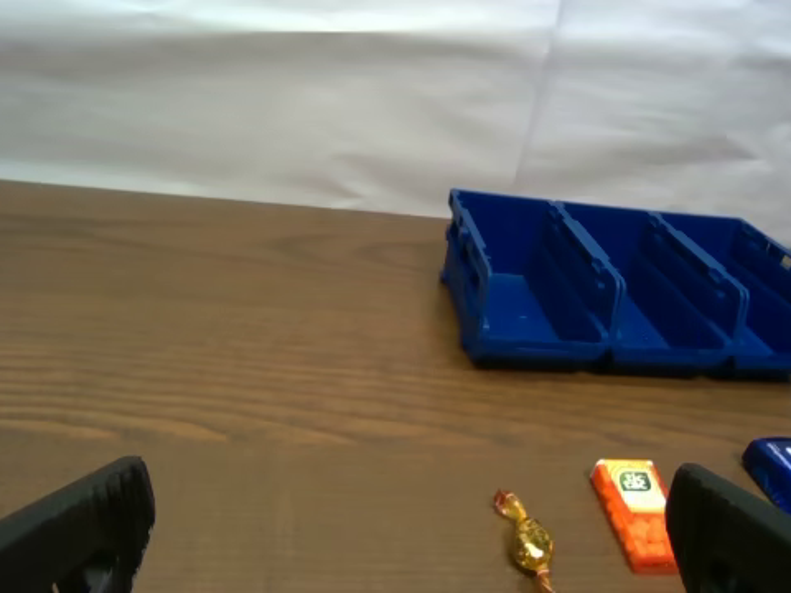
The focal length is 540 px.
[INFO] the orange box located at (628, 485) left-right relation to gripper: right
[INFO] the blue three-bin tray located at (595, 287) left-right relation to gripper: right
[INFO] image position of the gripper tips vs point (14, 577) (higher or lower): higher
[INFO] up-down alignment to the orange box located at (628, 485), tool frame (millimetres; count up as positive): -158
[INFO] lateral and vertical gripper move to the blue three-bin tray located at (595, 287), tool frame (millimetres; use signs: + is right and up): [128, -97]
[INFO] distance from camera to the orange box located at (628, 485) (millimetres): 305
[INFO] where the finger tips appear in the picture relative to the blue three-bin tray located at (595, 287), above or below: below
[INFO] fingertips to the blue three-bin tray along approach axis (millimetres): 298
